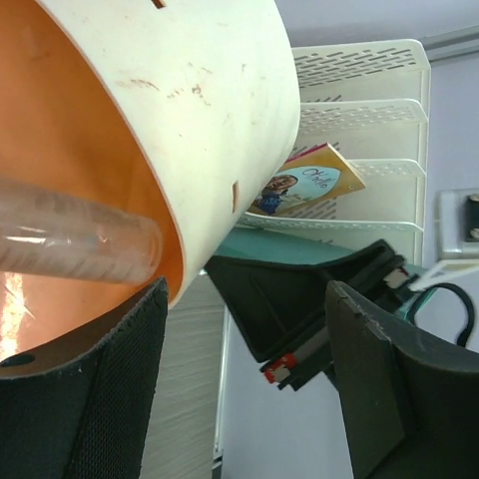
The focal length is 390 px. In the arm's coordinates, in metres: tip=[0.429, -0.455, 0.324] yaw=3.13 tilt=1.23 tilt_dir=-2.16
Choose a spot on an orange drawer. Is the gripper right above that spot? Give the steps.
Orange drawer: pixel (29, 111)
Spot straight below the gripper: (105, 281)
Offset right in the picture ~ -0.023 m
Offset up in the picture ~ 0.086 m
Picture right, in the arm's axes = (cos(yaw), sin(yaw)) = (cos(3.13), sin(3.13)) = (-1.000, 0.012)
Picture up, in the arm's axes = (-sin(yaw), cos(yaw)) = (-0.012, -1.000)
Move = offset right * picture right + offset up * picture up = -0.023 * (-1.000, 0.012) + 0.086 * (-0.012, -1.000) = (0.022, -0.086) m
Target = tip + move = (0.429, -0.455) + (0.022, -0.086) = (0.451, -0.541) m
Distance to move = sqrt(0.022**2 + (-0.086)**2) = 0.089 m
Lined up (within 0.02 m)? 0.089 >= 0.02, so no
